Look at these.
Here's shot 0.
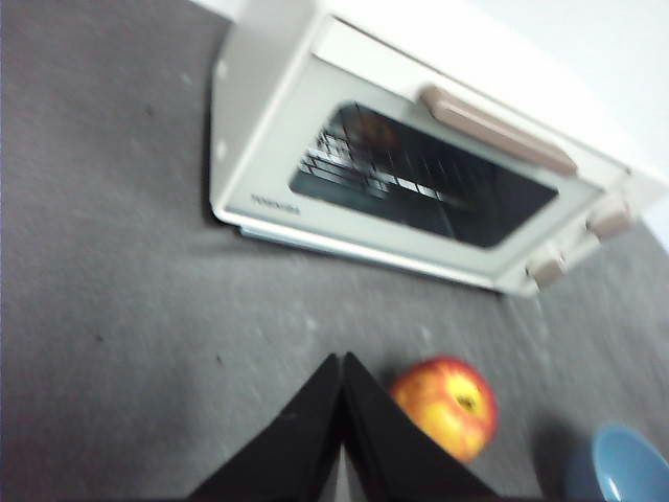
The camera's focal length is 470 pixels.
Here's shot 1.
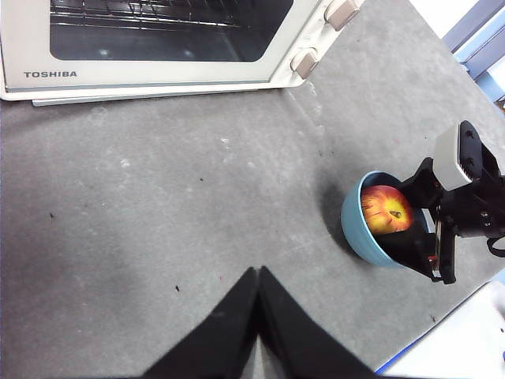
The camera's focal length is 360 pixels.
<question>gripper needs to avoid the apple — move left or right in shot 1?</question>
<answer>Left</answer>
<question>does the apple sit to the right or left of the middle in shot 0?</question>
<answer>Right</answer>
